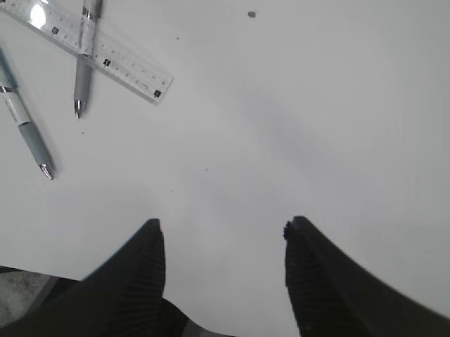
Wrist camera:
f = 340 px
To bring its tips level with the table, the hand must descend 184mm.
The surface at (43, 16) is 16mm above the table.
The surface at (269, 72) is 0mm above the table.
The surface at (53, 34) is 15mm above the table.
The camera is 302mm above the table.
